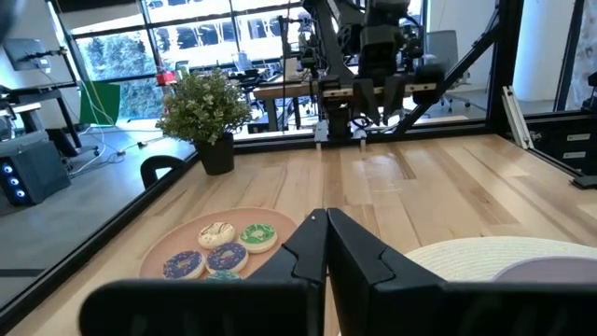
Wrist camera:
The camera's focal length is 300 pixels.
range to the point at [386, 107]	44.5 cm
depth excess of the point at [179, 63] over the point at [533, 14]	66.6 cm
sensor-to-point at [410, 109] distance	73.6 cm
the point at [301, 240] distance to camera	7.8 cm
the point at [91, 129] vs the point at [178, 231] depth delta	343.3 cm
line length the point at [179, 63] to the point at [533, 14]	408.8 cm
